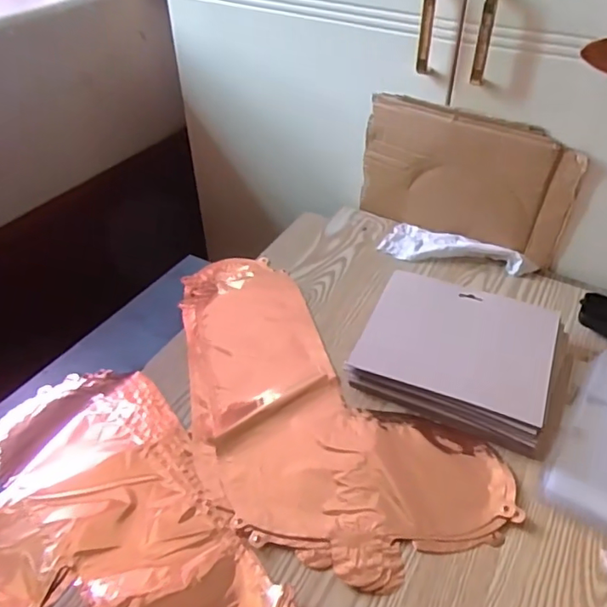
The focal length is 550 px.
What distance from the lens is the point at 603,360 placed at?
0.625m

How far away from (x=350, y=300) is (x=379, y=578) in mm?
342

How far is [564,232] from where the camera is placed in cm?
71.3

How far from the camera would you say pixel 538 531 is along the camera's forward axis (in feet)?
1.559

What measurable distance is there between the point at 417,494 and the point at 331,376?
0.160 metres

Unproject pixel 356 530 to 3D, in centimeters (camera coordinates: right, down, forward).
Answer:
(4.6, 19.5, 47.6)

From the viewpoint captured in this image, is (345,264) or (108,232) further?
(108,232)

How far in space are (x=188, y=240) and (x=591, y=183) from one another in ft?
2.718

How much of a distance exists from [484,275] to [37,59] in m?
0.868

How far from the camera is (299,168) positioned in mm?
1131

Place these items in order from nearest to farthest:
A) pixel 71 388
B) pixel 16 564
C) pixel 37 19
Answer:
pixel 16 564
pixel 71 388
pixel 37 19

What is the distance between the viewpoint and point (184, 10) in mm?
894

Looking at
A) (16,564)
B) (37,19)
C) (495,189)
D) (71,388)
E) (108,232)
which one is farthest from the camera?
(108,232)

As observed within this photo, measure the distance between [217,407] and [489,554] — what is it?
29.0 centimetres

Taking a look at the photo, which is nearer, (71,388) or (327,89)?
(71,388)

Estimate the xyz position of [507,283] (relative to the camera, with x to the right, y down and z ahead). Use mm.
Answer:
(268, -26, 723)

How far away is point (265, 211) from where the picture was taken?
114.5 centimetres

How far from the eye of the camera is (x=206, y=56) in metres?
0.955

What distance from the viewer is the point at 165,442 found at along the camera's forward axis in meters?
0.550

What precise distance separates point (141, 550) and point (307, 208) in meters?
0.821

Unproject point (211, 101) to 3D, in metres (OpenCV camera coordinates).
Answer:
(-0.167, -0.366, 1.000)

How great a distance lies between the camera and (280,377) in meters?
0.602

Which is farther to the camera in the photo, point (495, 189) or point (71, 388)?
point (495, 189)
